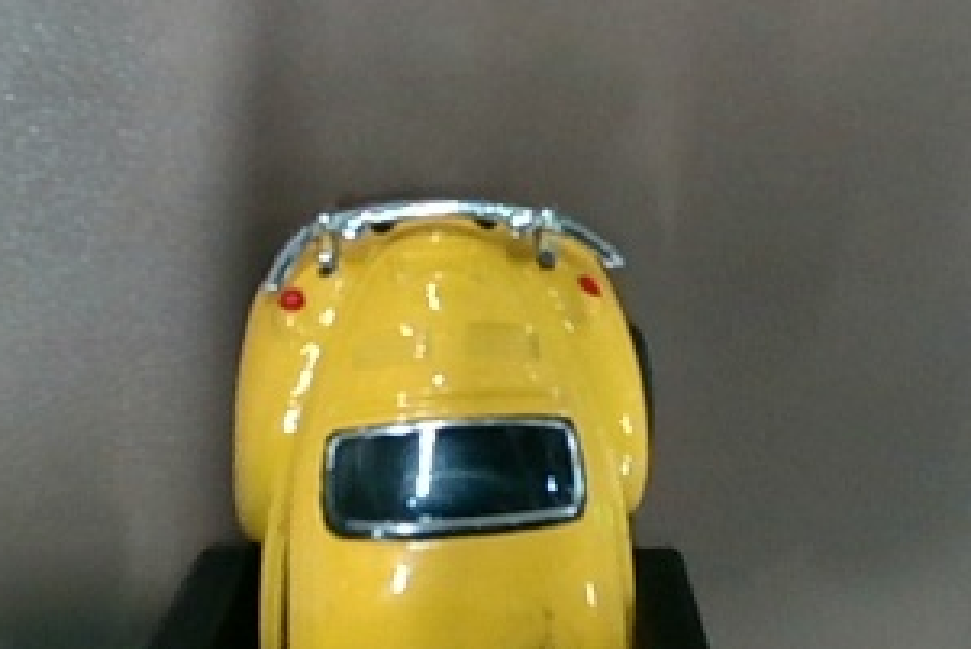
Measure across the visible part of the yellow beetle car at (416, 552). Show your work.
True size ≈ 3.9 cm
Edges: (262, 552), (630, 552)
Apparent size = 630 − 262 = 368 px
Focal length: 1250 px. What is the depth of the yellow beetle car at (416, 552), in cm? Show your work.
Depth = focal length × true size ÷ apparent size = 1250 × 3.9 ÷ 368 = 13.2 cm
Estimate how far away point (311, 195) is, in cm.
14.8
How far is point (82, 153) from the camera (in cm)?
14.3
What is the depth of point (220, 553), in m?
0.155
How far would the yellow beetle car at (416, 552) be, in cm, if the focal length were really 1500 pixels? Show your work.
Depth = focal length × true size ÷ apparent size = 1500 × 3.9 ÷ 368 = 15.9 cm
